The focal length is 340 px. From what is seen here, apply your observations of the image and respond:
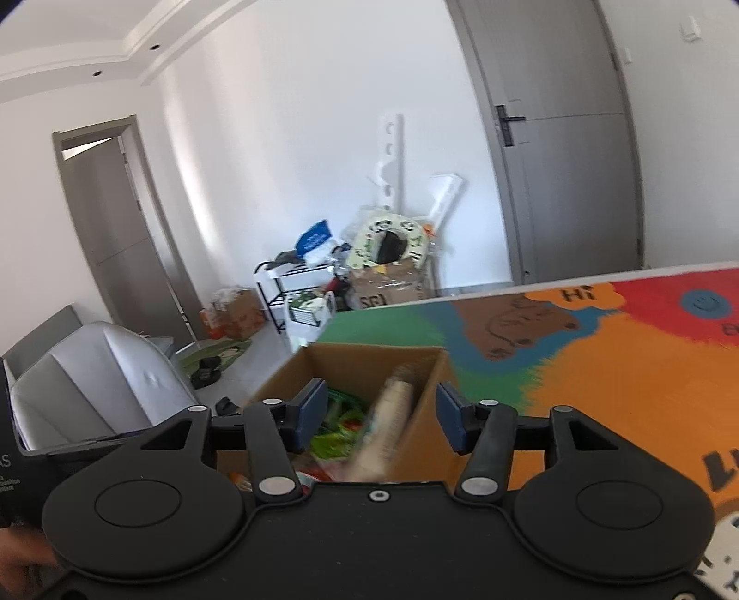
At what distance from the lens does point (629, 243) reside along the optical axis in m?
1.588

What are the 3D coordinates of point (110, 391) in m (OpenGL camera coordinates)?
(-0.649, -0.210, -0.630)

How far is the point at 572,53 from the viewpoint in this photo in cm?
121.7

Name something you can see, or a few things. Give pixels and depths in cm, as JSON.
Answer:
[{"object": "door", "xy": [568, 162], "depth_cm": 151.5}, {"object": "colourful tabletop", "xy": [624, 369], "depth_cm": 30.4}]

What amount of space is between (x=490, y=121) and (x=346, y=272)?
1129 millimetres

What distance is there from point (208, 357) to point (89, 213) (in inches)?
55.75

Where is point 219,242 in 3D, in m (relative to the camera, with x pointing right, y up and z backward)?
(-1.212, 0.477, -2.405)

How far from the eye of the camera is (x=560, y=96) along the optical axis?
136.4cm

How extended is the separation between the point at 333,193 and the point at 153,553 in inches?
81.96

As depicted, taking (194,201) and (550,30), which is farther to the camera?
(194,201)

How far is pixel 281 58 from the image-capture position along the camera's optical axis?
1635 mm

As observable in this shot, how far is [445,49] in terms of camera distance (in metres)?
1.415

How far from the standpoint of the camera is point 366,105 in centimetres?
167.4

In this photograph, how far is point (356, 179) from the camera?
1894 millimetres

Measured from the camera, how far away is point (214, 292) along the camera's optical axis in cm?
260.0

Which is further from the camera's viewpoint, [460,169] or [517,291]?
[460,169]

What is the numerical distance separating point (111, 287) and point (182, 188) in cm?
93.9

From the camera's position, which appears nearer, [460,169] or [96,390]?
[96,390]
